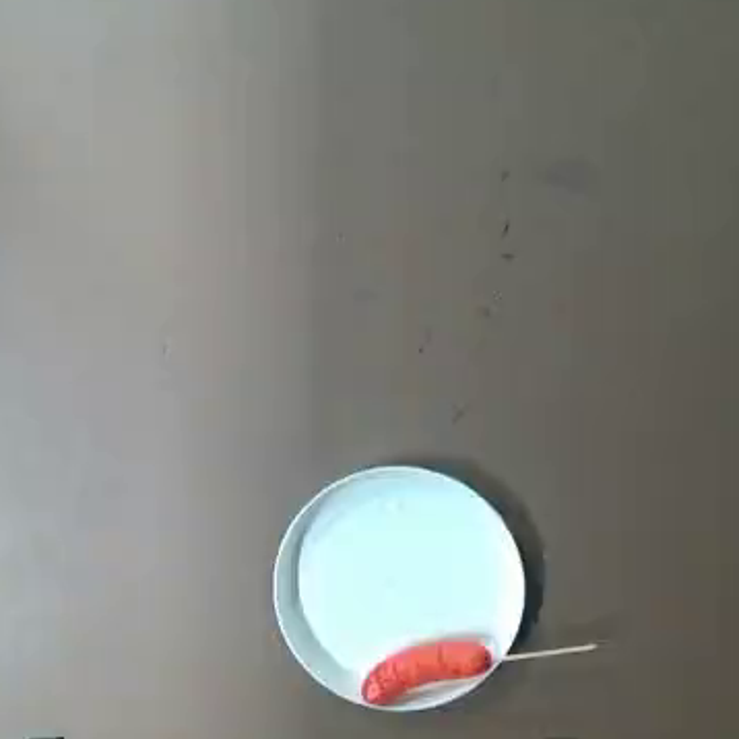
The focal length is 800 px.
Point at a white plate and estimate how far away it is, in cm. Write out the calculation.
Position in the image: (397, 558)
Edges: (275, 588), (523, 588)
Span in pixels = 523 - 275 = 248 px
Physical span ≈ 18.3 cm
Distance from the camera = focal length × physical span / span in pixels = 800 × 18.3 / 248 = 59.0 cm
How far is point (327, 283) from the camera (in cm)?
58.2
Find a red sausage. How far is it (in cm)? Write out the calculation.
Position in the image: (420, 665)
Edges: (362, 687), (485, 647)
Span in pixels = √((485 - 362)² + (687 - 647)²) = 129 px
Physical span ≈ 9.6 cm
Distance from the camera = focal length × physical span / span in pixels = 800 × 9.6 / 129 = 59.5 cm
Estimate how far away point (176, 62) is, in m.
0.571
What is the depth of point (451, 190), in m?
0.567
